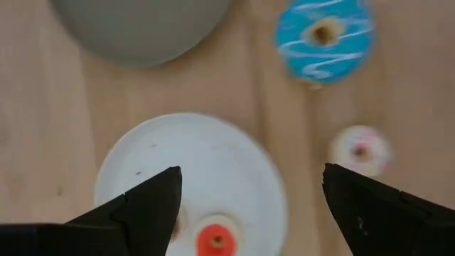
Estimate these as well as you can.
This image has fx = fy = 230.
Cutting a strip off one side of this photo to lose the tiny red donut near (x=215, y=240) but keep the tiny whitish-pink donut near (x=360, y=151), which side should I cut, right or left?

left

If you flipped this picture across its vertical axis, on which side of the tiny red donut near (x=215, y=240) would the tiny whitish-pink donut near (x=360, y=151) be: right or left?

left

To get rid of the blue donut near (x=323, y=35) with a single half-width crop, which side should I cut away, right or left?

right

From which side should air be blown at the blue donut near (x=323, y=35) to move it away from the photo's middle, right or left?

left

